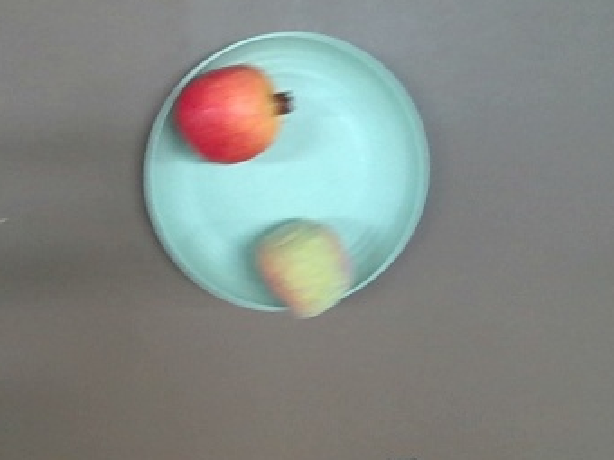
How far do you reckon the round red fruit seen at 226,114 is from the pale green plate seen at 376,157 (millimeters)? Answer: Around 140 mm
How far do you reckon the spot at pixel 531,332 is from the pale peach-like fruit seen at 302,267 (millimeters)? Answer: Around 238 mm
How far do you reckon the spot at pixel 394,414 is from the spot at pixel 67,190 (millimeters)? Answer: Around 351 mm
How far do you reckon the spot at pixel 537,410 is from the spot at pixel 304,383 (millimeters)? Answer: Around 216 mm
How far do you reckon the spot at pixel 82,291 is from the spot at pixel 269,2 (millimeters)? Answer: Around 288 mm
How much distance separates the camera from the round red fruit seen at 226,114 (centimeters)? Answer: Around 51.8 cm
